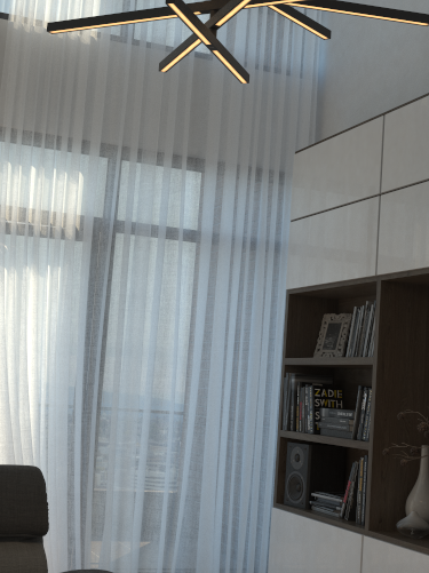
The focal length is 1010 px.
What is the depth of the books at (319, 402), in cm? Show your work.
Opposite edges: (318, 385), (318, 433)
Actual size ≈ 25.7 cm
Size in pixels = 433 − 385 = 48 px
Distance = focal length × actual size / size in pixels = 1010 × 25.7 / 48 = 540.8 cm
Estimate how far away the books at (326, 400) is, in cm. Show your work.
Opposite edges: (318, 385), (318, 433)
Actual size ≈ 25.3 cm
Size in pixels = 433 − 385 = 48 px
Distance = focal length × actual size / size in pixels = 1010 × 25.3 / 48 = 532.4 cm
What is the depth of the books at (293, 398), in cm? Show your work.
Opposite edges: (295, 373), (295, 430)
Actual size ≈ 31.3 cm
Size in pixels = 430 − 373 = 57 px
Distance = focal length × actual size / size in pixels = 1010 × 31.3 / 57 = 554.6 cm
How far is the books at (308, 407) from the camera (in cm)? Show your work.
Opposite edges: (311, 383), (304, 432)
Actual size ≈ 26.6 cm
Size in pixels = √((311 − 304)² + (432 − 383)²) = 49 px
Distance = focal length × actual size / size in pixels = 1010 × 26.6 / 49 = 548.3 cm
